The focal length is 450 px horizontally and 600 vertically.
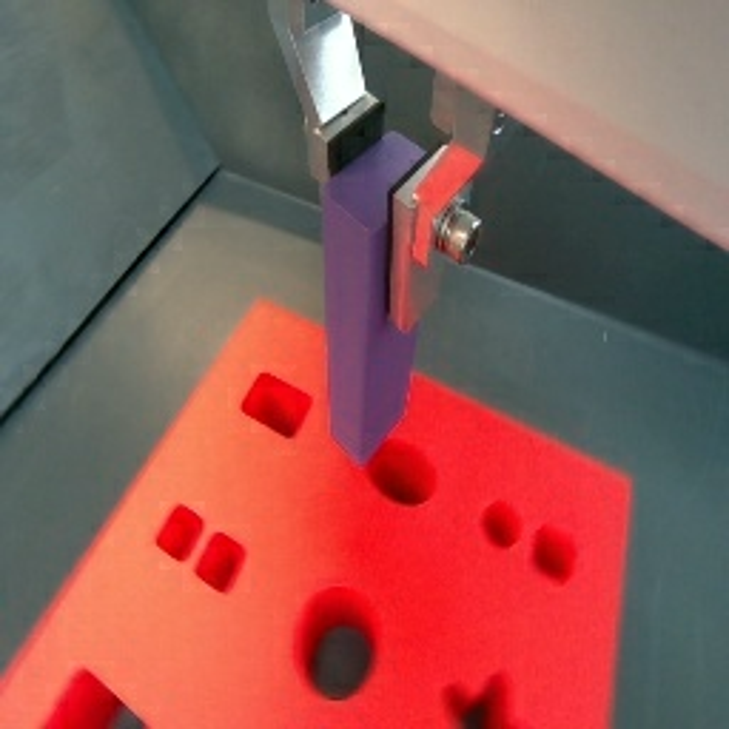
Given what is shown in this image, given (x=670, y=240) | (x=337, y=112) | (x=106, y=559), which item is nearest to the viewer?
(x=337, y=112)

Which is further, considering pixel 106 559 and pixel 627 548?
pixel 627 548

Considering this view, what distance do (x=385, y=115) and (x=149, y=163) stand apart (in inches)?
8.39

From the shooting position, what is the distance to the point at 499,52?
69mm

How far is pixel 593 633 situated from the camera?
189 millimetres

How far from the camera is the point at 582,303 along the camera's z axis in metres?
0.34

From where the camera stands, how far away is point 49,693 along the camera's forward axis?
0.18m

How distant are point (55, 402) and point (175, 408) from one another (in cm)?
8.7

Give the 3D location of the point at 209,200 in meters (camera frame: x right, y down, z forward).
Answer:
(-0.138, -0.116, 0.417)

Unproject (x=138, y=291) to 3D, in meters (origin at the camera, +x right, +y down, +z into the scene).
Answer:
(-0.178, -0.044, 0.360)

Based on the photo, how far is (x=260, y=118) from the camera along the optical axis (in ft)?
1.29

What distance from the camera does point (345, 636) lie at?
23.0 centimetres

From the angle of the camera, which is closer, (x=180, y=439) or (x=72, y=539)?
(x=180, y=439)

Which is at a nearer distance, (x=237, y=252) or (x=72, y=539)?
(x=72, y=539)

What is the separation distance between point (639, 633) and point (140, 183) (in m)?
0.43

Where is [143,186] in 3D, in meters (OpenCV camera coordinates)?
(-0.186, -0.117, 0.387)

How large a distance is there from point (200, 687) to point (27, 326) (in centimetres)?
25.1

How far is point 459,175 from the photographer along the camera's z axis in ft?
0.36

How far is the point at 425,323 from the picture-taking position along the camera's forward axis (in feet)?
1.12

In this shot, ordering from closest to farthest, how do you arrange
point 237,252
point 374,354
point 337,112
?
point 337,112, point 374,354, point 237,252

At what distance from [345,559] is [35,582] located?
0.609 ft

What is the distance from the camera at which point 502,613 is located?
0.637ft

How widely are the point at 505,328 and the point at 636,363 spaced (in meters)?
0.09
